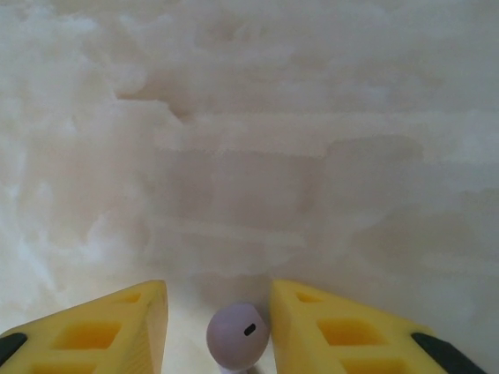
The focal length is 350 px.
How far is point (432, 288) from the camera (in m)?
0.081
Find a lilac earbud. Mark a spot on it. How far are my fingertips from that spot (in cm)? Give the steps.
Where the fingertips would meet: pixel (219, 297), depth ≈ 9.3 cm
Lilac earbud: pixel (237, 330), depth ≈ 8.9 cm
Forward = object depth − fingertip depth = 8.9 − 9.3 = -0.4 cm
Right of the fingertips ≈ 0.5 cm
Down from the fingertips ≈ 0.7 cm
Distance = √(forward² + right² + down²) = √((-0.4)² + 0.5² + 0.7²) = 0.9 cm
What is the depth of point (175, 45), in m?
0.108
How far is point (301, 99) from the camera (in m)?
0.094
